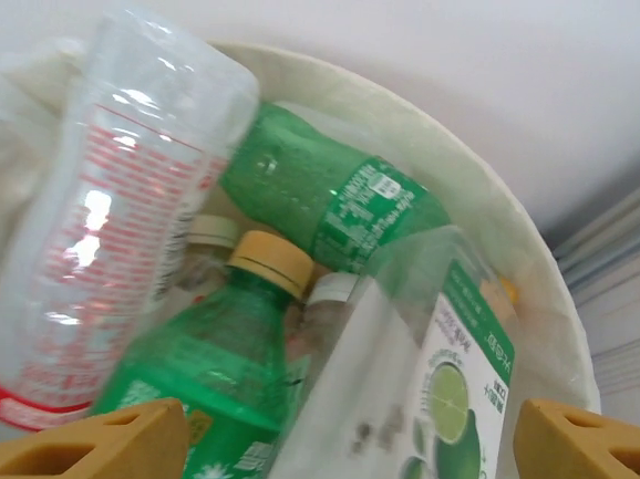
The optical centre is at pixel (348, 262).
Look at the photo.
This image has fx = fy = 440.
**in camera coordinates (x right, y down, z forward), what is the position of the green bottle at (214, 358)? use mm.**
(-43, 31, 139)

